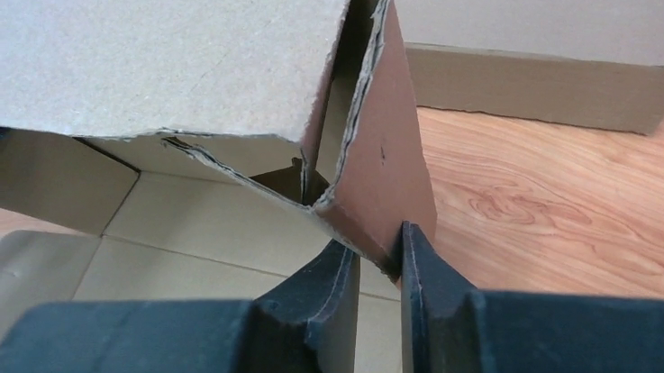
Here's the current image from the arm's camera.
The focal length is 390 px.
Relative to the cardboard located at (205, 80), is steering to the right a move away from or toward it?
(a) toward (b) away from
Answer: b
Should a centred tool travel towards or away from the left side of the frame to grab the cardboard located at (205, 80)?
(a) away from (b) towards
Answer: b
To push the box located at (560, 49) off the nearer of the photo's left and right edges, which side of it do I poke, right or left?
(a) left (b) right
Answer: a
